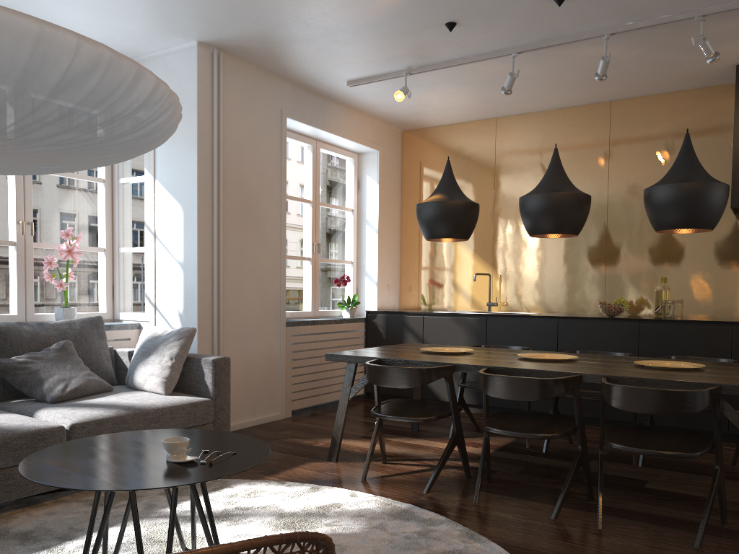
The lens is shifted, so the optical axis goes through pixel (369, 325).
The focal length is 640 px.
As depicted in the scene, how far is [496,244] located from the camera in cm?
628

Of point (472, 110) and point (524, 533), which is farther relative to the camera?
point (472, 110)

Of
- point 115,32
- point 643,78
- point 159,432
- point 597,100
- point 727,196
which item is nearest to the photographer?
point 159,432

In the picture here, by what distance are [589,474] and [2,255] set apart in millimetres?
52168

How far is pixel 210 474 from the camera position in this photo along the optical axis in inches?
81.0

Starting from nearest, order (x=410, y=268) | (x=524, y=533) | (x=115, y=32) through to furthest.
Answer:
(x=524, y=533)
(x=115, y=32)
(x=410, y=268)

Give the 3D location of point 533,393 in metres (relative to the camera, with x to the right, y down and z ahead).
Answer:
(0.78, 0.33, 3.03)

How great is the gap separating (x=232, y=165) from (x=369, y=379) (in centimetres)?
217

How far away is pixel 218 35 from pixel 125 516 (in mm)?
3277

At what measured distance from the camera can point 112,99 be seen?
5.31 ft

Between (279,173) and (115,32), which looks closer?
(115,32)

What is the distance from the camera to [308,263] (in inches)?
644

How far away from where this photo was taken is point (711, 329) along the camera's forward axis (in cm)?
467

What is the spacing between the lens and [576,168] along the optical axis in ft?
19.2

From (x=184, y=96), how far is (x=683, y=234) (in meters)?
4.14

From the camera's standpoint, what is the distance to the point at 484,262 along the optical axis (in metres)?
6.36

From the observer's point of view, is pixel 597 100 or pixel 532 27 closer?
pixel 532 27

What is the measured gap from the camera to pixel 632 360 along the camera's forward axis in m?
3.81

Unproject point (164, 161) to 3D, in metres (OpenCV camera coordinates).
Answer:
(-1.49, -1.19, 4.65)

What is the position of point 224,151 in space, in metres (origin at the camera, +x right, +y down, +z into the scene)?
(-1.06, -1.28, 4.68)

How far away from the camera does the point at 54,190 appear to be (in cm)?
4841

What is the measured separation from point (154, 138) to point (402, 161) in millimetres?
5078

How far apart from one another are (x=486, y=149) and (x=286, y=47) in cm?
250
